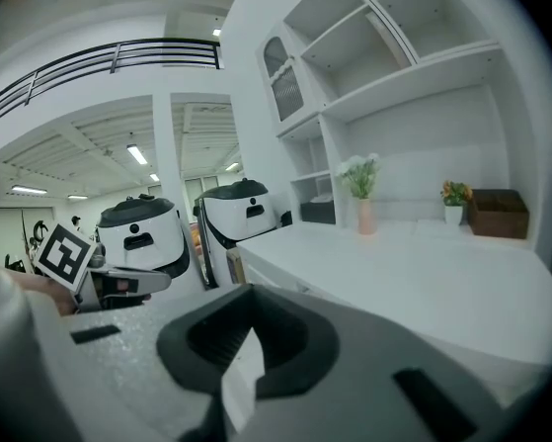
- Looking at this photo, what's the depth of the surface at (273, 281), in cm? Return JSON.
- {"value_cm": 47.8}
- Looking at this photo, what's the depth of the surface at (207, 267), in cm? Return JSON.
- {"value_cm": 134.3}
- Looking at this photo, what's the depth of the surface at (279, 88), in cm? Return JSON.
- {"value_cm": 62.6}
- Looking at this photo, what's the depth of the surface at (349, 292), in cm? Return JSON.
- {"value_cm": 27.2}
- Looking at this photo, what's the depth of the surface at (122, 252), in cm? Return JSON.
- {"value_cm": 55.1}
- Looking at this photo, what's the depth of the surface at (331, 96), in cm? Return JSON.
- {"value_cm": 59.3}
